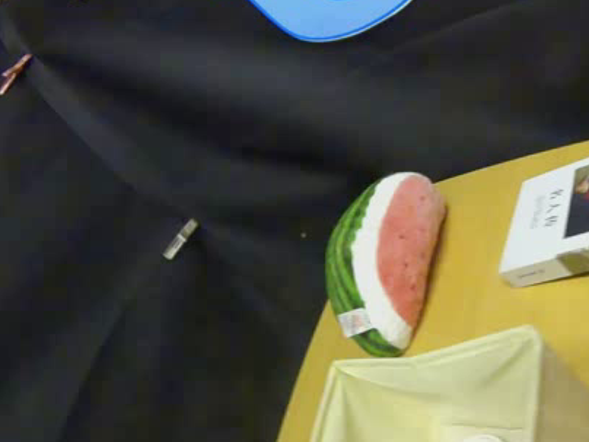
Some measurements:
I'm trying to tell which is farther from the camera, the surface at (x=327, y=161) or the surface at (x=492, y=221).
the surface at (x=327, y=161)

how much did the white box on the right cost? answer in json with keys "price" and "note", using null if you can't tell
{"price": null, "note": "can't tell the cost from the photo"}

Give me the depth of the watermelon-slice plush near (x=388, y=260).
0.61 metres

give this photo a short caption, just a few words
watermelon plush beside a cream bin

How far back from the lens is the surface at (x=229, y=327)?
1.11 metres

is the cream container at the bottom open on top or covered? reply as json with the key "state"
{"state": "open"}

